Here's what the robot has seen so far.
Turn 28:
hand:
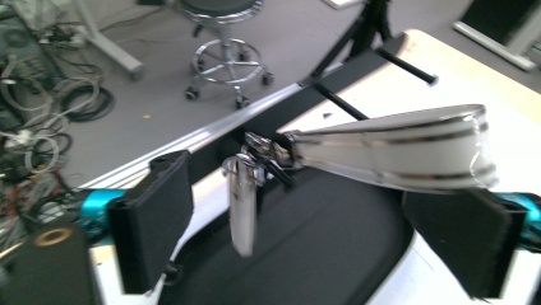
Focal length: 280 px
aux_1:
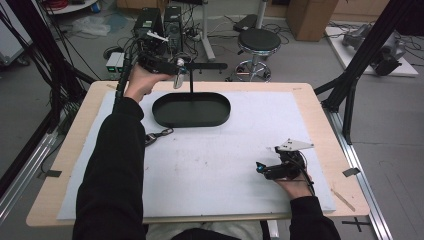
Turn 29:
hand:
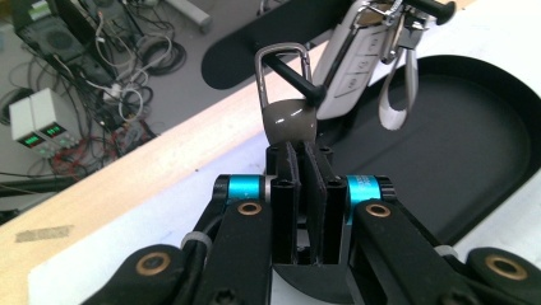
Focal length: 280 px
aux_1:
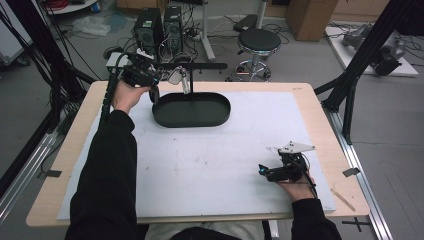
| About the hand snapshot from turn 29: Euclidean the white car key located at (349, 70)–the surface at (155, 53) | 5 feet. |
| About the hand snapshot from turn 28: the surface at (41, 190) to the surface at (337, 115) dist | 4 feet. |
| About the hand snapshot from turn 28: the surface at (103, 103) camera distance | 4 feet. |
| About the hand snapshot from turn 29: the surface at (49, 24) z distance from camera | 3 feet. |
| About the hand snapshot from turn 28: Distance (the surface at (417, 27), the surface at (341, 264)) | 7 feet. |
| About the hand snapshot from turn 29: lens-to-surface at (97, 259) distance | 1 foot. |
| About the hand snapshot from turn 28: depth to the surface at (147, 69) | 5 feet. |
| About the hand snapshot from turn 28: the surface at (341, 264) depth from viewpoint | 1 foot. |
